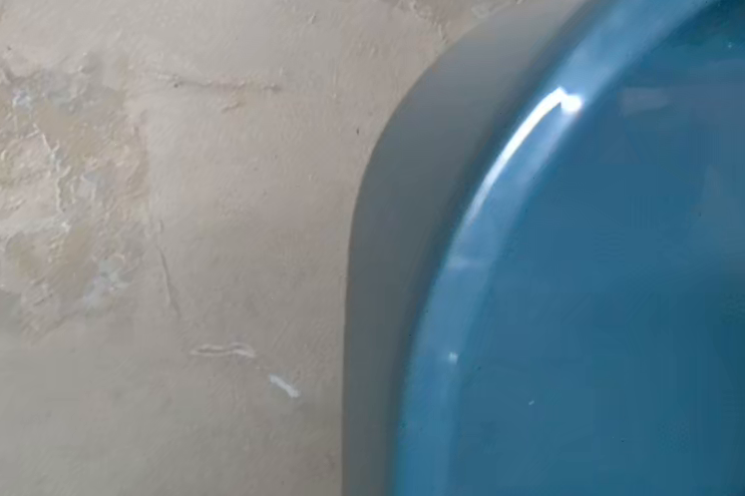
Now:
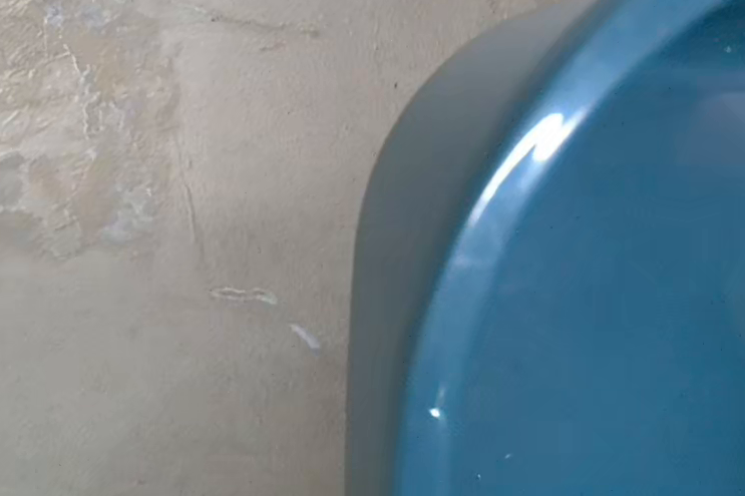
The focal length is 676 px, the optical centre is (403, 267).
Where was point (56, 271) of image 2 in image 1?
[37, 344]
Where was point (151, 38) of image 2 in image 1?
[117, 109]
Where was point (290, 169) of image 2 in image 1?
[259, 223]
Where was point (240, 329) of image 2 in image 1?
[219, 384]
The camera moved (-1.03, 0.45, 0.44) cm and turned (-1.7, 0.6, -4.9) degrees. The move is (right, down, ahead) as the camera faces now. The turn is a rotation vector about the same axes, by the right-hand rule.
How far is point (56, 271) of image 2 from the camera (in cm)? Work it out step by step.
In image 1: (37, 344)
Lens distortion: small
Without the rotation = (37, 344) rotated by (1.7, -0.6, 4.9) degrees = (24, 292)
Parallax in x = 24 - 56 = -32 px
Pixels from centre = 24 - 403 = -379 px
Depth = (focal length * move right - pixels from centre * move ahead) / parallax = (676 * (-1.03) - (-379) * 0.44) / (-32) = (-696.28 - (-166.76)) / (-32) = -529.52 / (-32) = 16.5 cm
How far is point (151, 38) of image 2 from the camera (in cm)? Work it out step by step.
In image 1: (117, 109)
Lens distortion: small, but non-square pixels can throw off triangulation
Estimated depth ≈ 19.5 cm
